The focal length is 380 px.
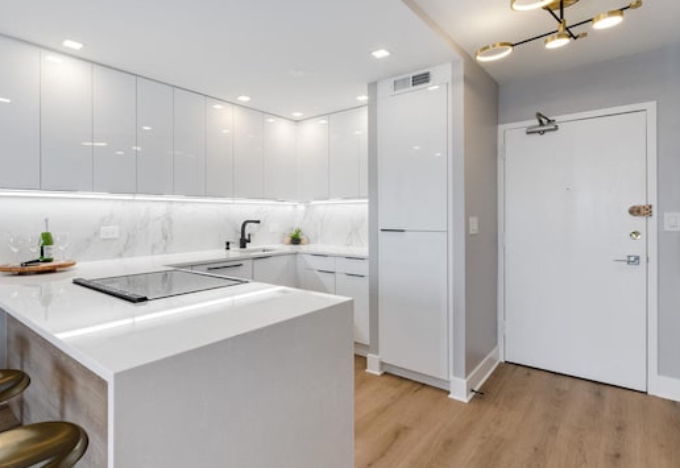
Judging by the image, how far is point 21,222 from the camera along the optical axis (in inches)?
98.9

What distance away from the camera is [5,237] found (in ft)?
7.94

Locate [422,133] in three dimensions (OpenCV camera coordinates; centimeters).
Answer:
(60, -75, 289)

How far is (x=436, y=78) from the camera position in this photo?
2818 mm

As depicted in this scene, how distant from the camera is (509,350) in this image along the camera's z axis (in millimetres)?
3453

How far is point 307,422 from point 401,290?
1.75m

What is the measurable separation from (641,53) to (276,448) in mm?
3488

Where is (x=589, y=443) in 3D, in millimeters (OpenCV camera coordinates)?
(1386, 1170, 2273)

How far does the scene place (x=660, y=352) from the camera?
2880 mm

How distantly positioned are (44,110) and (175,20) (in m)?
1.08

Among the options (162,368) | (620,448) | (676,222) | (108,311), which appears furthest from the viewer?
(676,222)

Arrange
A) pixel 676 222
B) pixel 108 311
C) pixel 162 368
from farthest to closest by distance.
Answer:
pixel 676 222
pixel 108 311
pixel 162 368

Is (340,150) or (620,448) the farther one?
(340,150)

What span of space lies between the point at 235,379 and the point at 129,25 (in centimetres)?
211

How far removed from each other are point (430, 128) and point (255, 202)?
211 cm

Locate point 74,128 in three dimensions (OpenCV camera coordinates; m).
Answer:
(-1.81, -0.72, 2.47)

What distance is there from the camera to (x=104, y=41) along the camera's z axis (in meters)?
2.28

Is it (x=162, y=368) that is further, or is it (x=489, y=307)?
(x=489, y=307)

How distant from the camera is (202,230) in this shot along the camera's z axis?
145 inches

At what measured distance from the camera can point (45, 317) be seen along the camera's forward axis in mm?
1250

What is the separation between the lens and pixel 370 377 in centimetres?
311

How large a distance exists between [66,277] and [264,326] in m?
1.62

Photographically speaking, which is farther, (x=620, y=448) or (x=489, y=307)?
(x=489, y=307)
